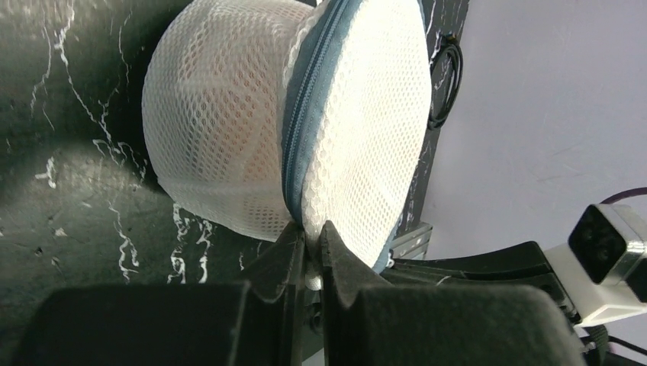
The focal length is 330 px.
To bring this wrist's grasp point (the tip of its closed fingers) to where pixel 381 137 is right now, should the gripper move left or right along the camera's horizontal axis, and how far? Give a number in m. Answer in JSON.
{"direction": "right", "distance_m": 0.041}

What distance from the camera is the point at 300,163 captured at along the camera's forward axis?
113mm

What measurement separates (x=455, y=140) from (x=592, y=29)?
0.873 ft

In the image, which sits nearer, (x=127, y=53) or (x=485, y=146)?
(x=127, y=53)

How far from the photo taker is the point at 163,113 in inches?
6.47

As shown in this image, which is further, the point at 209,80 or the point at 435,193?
the point at 435,193

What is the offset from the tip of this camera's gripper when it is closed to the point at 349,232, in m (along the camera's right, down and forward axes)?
(0.021, 0.008, 0.038)

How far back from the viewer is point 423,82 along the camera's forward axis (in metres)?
0.21

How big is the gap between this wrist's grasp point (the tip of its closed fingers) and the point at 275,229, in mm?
20

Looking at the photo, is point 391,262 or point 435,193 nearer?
point 391,262

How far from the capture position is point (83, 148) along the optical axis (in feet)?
0.60

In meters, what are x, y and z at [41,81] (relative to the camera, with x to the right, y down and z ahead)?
(-0.137, -0.052, 0.161)

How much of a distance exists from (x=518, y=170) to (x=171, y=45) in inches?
24.29

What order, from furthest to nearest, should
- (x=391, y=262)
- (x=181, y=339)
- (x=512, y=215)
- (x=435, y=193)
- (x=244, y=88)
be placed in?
1. (x=435, y=193)
2. (x=512, y=215)
3. (x=391, y=262)
4. (x=244, y=88)
5. (x=181, y=339)

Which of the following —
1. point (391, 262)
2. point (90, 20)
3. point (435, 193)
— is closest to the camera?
point (90, 20)

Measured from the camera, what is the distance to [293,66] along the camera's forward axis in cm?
11.6

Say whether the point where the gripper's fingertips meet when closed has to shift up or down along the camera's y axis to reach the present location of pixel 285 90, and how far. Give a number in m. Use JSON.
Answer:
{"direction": "up", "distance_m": 0.051}

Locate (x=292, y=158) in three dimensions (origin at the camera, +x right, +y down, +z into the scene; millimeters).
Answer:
(-9, -10, 113)

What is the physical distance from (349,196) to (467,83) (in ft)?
1.86

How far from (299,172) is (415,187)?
0.53 metres

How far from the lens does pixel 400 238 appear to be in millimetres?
602

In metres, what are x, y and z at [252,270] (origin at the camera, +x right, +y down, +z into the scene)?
(-0.017, 0.022, 0.088)

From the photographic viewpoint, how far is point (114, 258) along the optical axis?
21.1cm

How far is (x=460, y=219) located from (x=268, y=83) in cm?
62.6

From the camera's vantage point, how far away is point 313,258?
122mm

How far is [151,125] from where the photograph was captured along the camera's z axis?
0.566ft

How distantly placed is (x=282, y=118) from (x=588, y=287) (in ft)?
0.76
